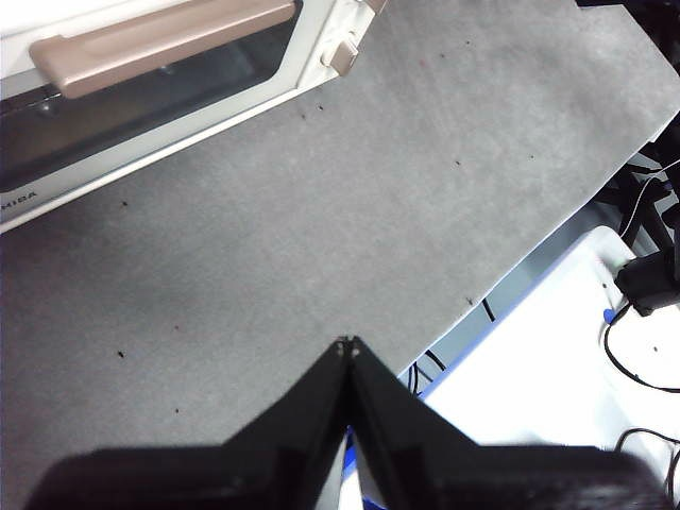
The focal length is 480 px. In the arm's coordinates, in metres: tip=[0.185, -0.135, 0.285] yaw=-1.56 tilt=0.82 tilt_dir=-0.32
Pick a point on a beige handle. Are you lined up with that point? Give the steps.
Beige handle: at (86, 63)
Spot straight below the gripper: (228, 433)
Offset right in the image: about -0.097 m
Offset up in the image: about 0.143 m
Image right, in the arm's axes = (cos(yaw), sin(yaw)) = (cos(-1.56), sin(-1.56)) = (0.011, -1.000)
Image up, in the arm's axes = (-sin(yaw), cos(yaw)) = (1.000, 0.011)
Move = offset right * image right + offset up * image up = -0.097 * (0.011, -1.000) + 0.143 * (1.000, 0.011) = (0.142, 0.099) m
Target = tip + move = (0.185, -0.135) + (0.142, 0.099) = (0.327, -0.036) m
Length of the move = sqrt(0.142^2 + 0.099^2) = 0.173 m
Lined up (within 0.02 m)? 0.173 >= 0.02, so no
